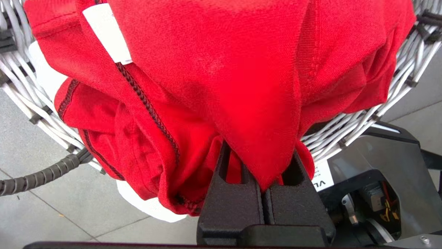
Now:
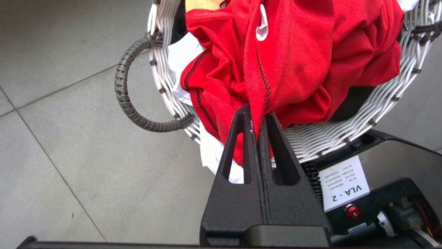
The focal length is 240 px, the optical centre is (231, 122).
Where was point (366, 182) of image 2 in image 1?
[331, 177]
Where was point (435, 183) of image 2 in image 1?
[402, 170]
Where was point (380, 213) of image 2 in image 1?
[345, 195]
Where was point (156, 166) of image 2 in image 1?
hidden
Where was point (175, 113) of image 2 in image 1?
[68, 144]
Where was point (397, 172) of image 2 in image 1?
[365, 165]
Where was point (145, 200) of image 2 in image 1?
[98, 177]
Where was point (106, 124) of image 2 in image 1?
hidden
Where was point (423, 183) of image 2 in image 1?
[390, 171]
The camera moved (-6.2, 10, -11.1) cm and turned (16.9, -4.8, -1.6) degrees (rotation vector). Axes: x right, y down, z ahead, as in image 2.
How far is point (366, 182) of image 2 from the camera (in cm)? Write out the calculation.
Match in image 1: (331, 177)
Lens distortion: small
With the camera's turn undone = (331, 177) rotated by (-16.9, 4.8, 1.6) degrees = (368, 268)
Shift in y = 268 - 182 = 86 px
Pixels from centre = 268 - 122 = 146 px
Depth = (focal length * move down - pixels from centre * move ahead) / shift = (240 * 10 - 146 * (-11.1)) / 86 = (2400 - (-1620.6)) / 86 = 4020.6 / 86 = 46.8 cm
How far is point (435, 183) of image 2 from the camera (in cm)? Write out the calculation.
Match in image 1: (402, 170)
Lens distortion: small
With the camera's turn undone = (402, 170) rotated by (-16.9, 4.8, 1.6) degrees = (456, 264)
Shift in y = 264 - 183 = 81 px
Pixels from centre = 264 - 122 = 142 px
Depth = (focal length * move down - pixels from centre * move ahead) / shift = (240 * 10 - 142 * (-11.1)) / 81 = (2400 - (-1576.2)) / 81 = 3976.2 / 81 = 49.1 cm
